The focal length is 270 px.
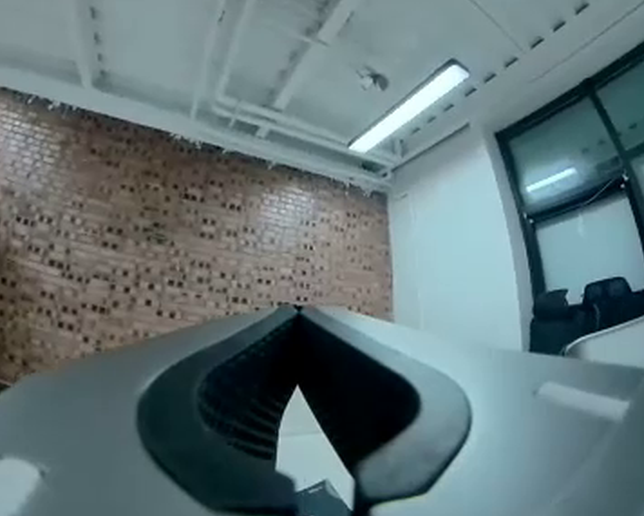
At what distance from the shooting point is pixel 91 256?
1.67 meters

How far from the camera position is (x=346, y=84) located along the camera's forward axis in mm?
1999

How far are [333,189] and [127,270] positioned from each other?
2.11m

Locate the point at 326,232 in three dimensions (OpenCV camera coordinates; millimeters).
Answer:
(47, -249, 2746)

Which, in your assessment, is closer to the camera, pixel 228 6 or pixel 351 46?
pixel 228 6

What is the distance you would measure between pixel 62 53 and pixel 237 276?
8.749 ft

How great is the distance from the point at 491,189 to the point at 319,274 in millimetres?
1688

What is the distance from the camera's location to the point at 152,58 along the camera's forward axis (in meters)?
1.62

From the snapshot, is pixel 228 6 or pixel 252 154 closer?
pixel 228 6

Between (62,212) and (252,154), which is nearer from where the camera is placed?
(62,212)

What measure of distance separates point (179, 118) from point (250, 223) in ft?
3.90

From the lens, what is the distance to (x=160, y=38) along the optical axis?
143.6cm

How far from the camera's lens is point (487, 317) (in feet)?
6.84

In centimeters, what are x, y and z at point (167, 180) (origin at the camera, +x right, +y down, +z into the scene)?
(-130.2, -60.3, 200.9)

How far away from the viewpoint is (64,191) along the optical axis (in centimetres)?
156.4

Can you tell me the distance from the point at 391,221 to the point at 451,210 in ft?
2.66

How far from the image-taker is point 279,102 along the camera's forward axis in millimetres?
2011

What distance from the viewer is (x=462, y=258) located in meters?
2.33

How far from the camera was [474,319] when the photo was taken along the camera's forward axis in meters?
2.19

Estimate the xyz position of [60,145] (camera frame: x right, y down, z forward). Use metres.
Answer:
(-2.165, -0.785, 1.536)

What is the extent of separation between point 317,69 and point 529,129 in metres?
2.03
